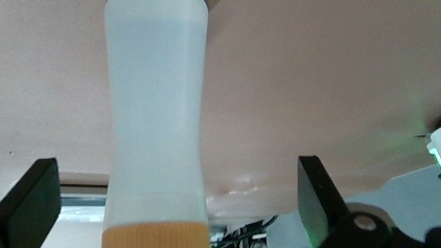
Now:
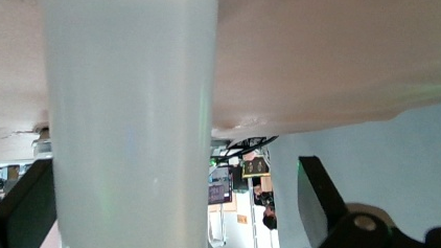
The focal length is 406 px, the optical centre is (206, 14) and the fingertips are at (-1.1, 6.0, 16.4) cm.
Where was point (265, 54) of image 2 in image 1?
[248, 80]
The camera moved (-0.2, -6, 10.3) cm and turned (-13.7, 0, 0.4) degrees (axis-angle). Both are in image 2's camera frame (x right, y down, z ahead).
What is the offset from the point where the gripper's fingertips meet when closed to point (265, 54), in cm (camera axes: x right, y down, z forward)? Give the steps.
In image 1: (248, 80)
Lens distortion: small
Without the rotation = (248, 80) rotated by (13.7, 0, -0.4) degrees = (248, -18)
Parallax in y = -18 - 54 = -72 px
Pixels from centre = -18 - 14 = -32 px
Depth = (focal length * move down - pixels from centre * move ahead) / parallax = (406 * (-6) - (-32) * 10.3) / (-72) = (-2436 - (-329.6)) / (-72) = -2106.4 / (-72) = 29.3 cm
Right of the camera = (x - centre x) * depth / focal length = (265 - 206) * 29.3 / 406 = 4.3 cm
Down from the camera = (y - centre y) * depth / focal length = (54 - 14) * 29.3 / 406 = 2.9 cm
From the fingertips = (right, down, depth) - fingertips = (4.3, 2.9, 29.3) - (-1.1, 6.0, 16.4) = (5.4, -3.1, 12.9) cm
Would the fingertips close on that exact spot? no
